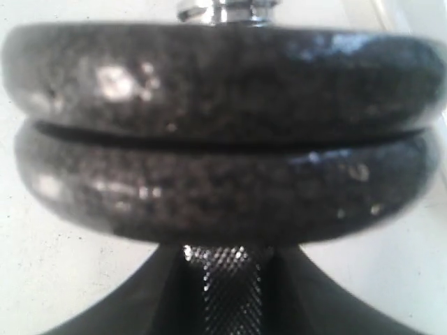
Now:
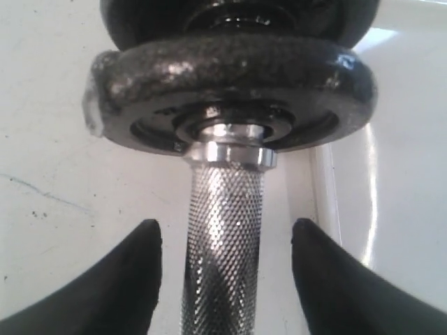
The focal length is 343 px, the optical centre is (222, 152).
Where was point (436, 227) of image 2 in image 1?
out of view
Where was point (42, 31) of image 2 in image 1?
out of view
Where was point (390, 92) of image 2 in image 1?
out of view
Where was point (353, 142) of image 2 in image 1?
out of view
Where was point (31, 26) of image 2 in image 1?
out of view
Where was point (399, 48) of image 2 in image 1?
out of view
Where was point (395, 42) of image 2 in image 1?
out of view
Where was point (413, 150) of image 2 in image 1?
out of view
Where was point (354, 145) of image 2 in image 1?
out of view
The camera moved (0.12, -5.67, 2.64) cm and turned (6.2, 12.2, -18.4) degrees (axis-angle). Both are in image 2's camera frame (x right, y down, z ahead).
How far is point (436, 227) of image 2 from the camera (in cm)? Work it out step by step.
In image 1: out of view, so can't triangulate
Depth by eye ≈ 26.5 cm
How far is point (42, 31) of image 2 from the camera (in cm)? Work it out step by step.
In image 1: out of view, so can't triangulate
Depth by eye ≈ 15.0 cm
